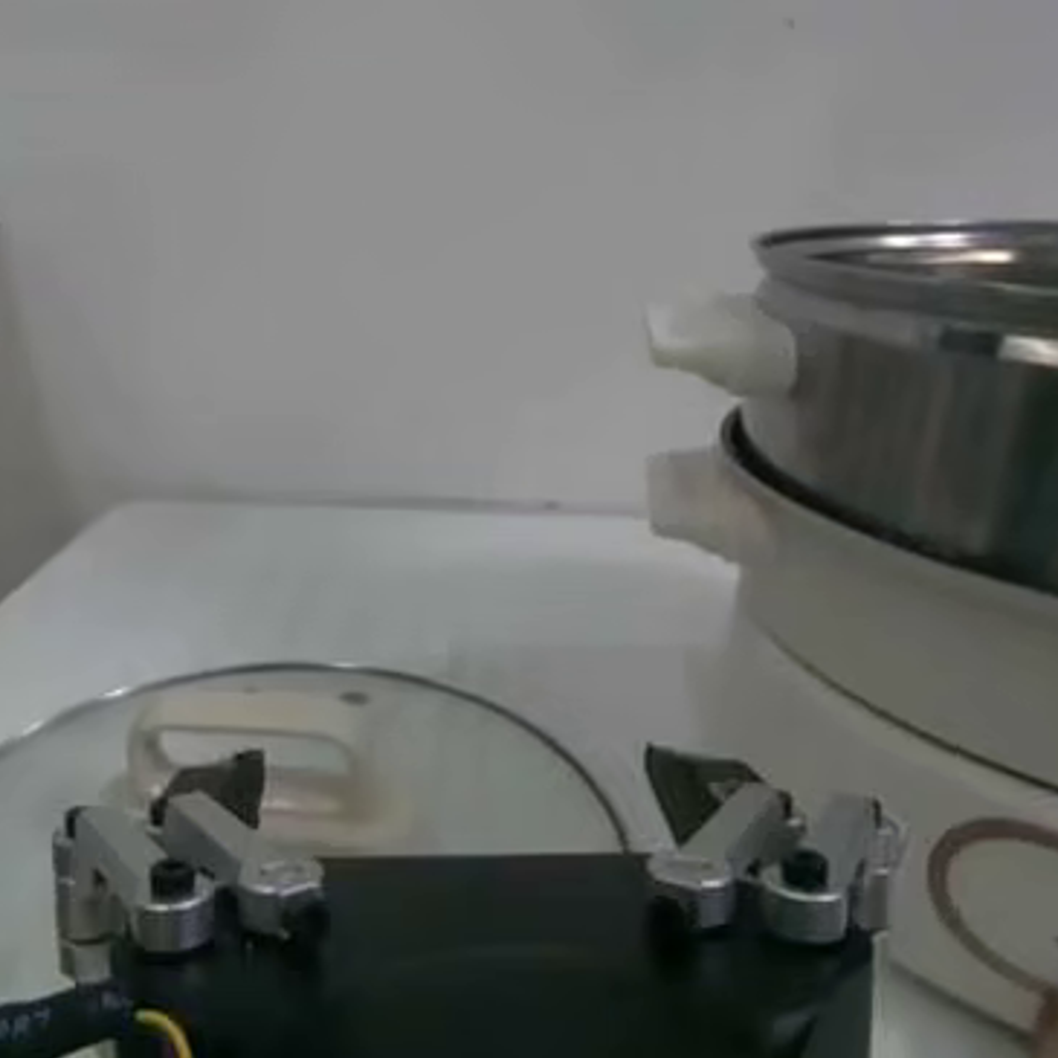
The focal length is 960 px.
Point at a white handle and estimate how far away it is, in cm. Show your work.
Pixel: (711, 334)
Endpoints: (650, 344), (792, 344)
Size in pixels = 792 - 650 = 142 px
True size ≈ 4.4 cm
Distance = focal length · true size / size in pixels = 960 · 4.4 / 142 = 29.7 cm
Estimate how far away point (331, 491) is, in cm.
72.5
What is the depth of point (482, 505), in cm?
71.2
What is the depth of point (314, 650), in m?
0.513
